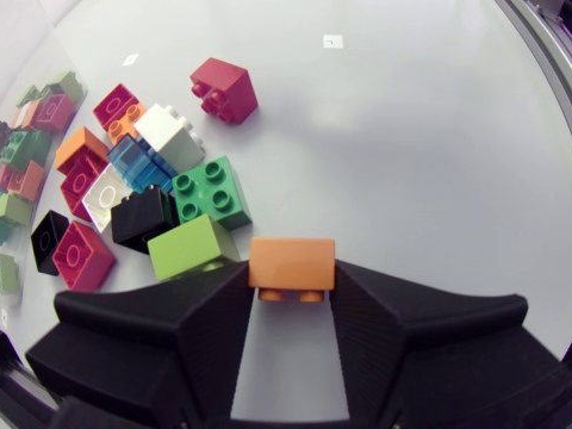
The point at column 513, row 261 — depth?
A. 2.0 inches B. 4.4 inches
B
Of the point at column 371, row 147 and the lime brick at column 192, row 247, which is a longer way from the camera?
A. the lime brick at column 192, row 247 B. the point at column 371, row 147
B
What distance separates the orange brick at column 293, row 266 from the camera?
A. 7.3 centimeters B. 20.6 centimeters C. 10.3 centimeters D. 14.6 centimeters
C
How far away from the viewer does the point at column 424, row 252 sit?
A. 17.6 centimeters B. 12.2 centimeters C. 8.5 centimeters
B
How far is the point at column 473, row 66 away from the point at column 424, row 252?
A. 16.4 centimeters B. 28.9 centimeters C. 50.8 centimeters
A
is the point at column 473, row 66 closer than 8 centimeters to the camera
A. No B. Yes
A
